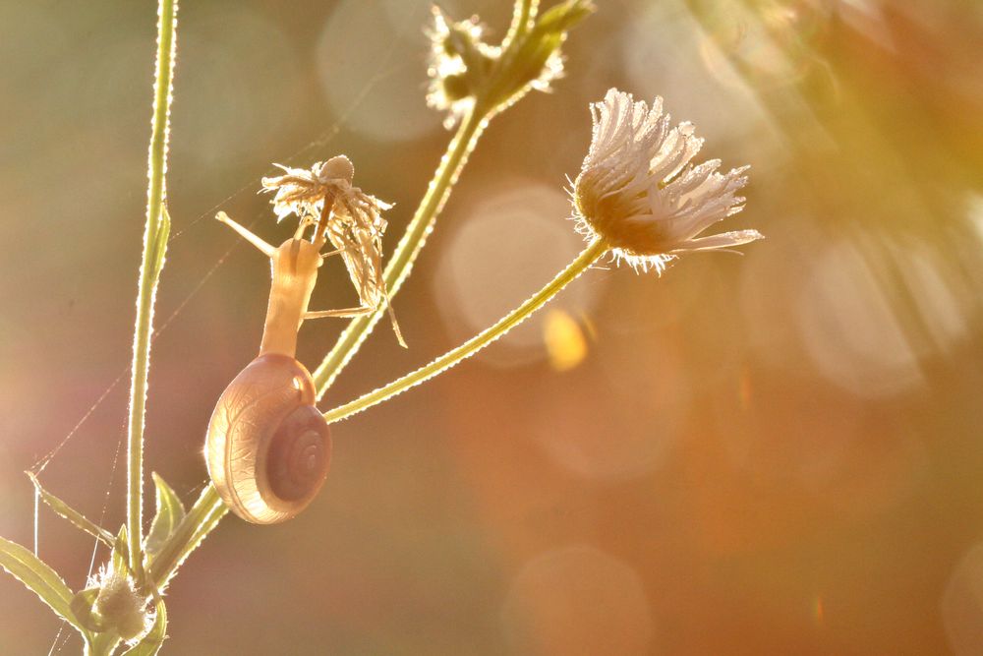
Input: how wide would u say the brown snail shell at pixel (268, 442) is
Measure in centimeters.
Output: About 1.2 centimeters, judging by the image.
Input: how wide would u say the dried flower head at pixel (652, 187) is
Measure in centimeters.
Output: About 1.7 centimeters, judging by the image.
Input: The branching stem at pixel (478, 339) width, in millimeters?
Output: It's about 1 millimeter across.
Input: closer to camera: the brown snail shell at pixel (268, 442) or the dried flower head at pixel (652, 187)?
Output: the brown snail shell
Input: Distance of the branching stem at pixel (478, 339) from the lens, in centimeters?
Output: Approximately 10.6 centimeters.
